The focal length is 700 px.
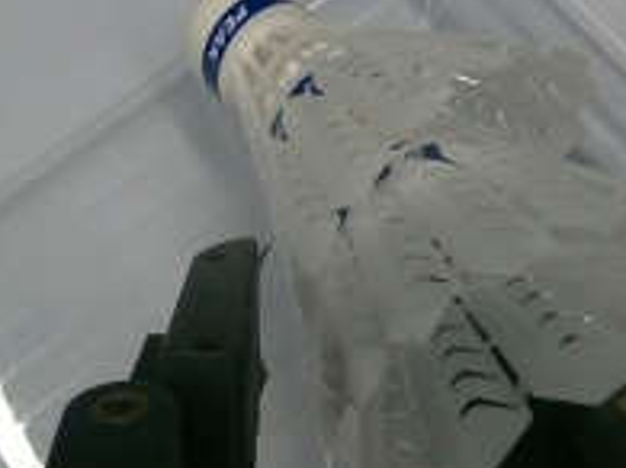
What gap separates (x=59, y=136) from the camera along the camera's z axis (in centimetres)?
17.2

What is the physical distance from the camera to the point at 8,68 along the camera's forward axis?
0.591 feet

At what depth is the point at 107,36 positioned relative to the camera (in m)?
0.181

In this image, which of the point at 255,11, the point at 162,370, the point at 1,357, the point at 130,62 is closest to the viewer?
the point at 162,370

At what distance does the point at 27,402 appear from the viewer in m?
0.151

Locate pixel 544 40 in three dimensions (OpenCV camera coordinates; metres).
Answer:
(0.055, -0.046, 0.172)

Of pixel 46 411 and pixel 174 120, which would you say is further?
pixel 174 120

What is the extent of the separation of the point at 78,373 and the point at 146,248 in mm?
32

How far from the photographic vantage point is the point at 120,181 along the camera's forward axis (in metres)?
0.166

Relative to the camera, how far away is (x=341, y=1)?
179 millimetres

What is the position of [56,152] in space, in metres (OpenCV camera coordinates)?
(-0.063, -0.020, 0.170)

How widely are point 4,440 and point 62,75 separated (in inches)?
3.58

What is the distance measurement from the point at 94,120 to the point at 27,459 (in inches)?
3.23

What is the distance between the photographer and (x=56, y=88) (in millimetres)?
177

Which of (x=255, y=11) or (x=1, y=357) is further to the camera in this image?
(x=1, y=357)

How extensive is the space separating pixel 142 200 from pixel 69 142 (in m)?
0.025

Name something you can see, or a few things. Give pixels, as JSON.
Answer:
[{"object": "shuttlecock", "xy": [444, 219]}]

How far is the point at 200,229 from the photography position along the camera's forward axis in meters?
0.161
